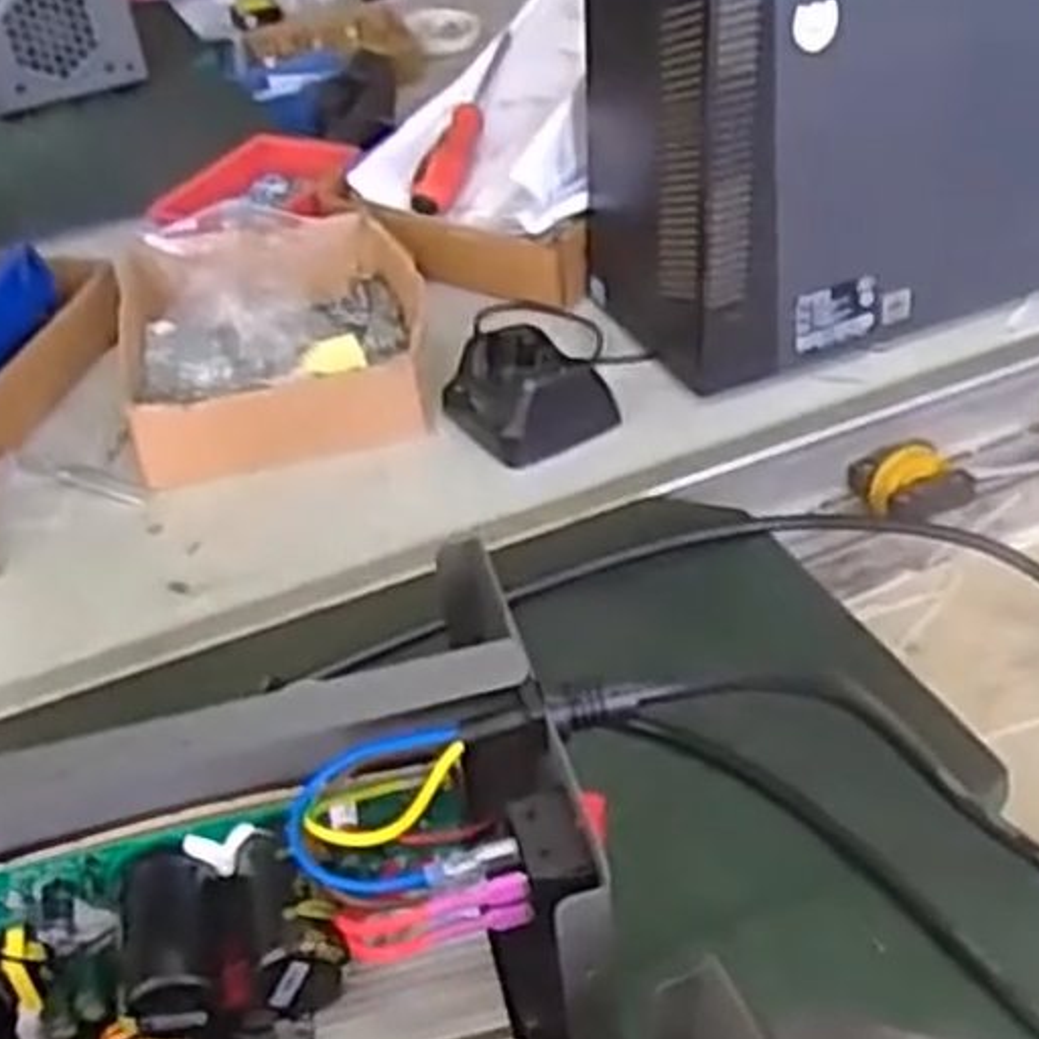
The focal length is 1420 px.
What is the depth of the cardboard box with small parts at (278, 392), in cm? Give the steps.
Edges: (119, 346), (422, 346)
Actual size ≈ 19.6 cm
Size in pixels = 422 − 119 = 303 px
Distance from the camera = focal length × actual size / size in pixels = 1420 × 19.6 / 303 = 91.9 cm
